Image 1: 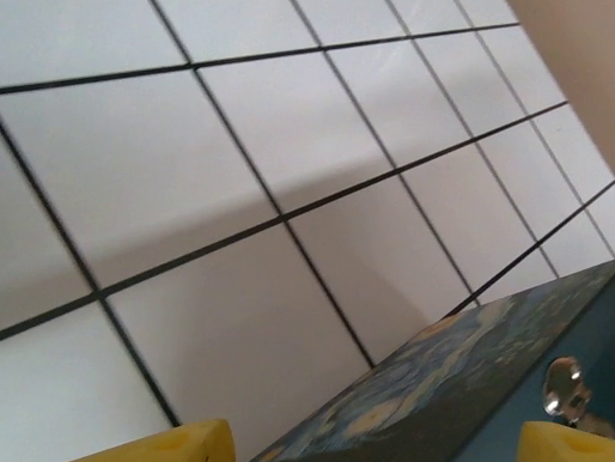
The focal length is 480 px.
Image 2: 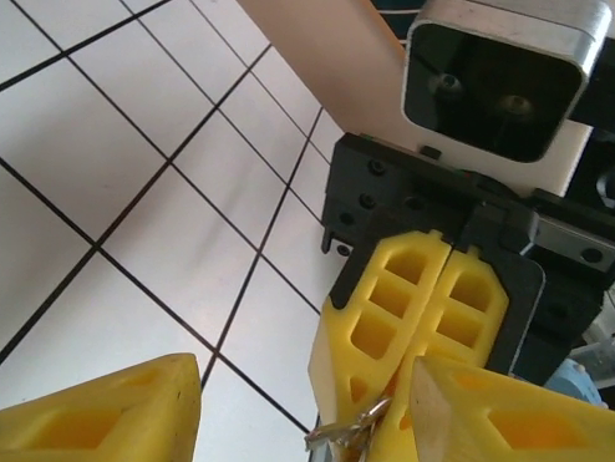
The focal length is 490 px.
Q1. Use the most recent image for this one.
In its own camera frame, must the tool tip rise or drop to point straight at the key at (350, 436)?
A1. down

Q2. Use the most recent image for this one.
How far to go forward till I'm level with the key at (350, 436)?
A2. 0.014 m

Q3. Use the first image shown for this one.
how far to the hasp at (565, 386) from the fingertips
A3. 0.072 m

